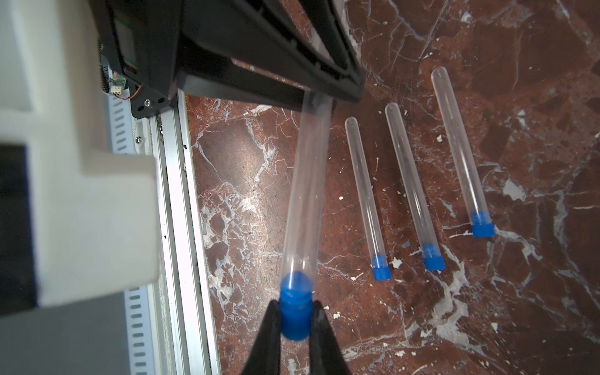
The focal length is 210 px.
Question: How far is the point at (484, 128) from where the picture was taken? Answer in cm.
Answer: about 20.9 cm

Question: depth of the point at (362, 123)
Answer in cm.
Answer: about 23.7 cm

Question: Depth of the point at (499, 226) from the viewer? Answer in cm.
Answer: about 20.0 cm

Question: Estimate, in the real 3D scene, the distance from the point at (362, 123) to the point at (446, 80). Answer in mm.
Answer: about 86 mm

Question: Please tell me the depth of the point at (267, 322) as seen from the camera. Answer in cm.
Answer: about 7.9 cm

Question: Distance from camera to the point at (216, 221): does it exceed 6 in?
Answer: yes

